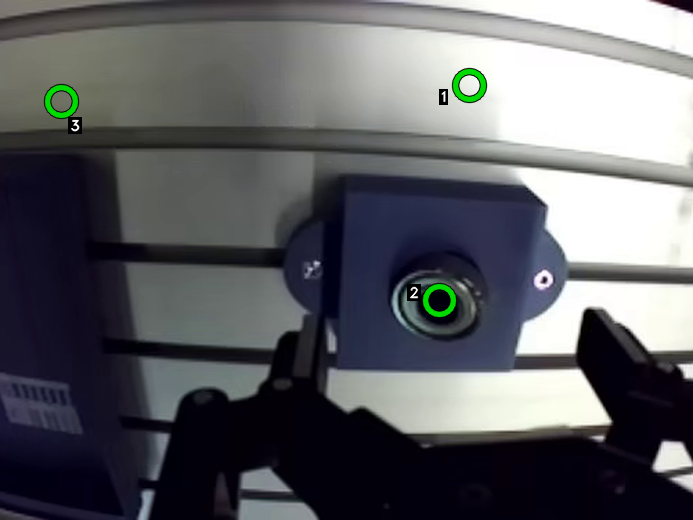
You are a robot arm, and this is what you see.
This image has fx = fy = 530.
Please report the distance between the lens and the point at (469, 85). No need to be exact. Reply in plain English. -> In this image, the depth of the point at (469, 85) is roughly 0.19 m.
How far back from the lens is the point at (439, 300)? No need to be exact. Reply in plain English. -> The range from the camera to the point at (439, 300) is 0.20 m.
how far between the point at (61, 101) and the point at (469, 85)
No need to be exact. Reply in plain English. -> In the real scene, the point at (61, 101) and the point at (469, 85) are separated by 0.16 m, point to point.
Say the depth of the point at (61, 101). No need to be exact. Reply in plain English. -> The point at (61, 101) appears at a camera distance of 0.19 m.
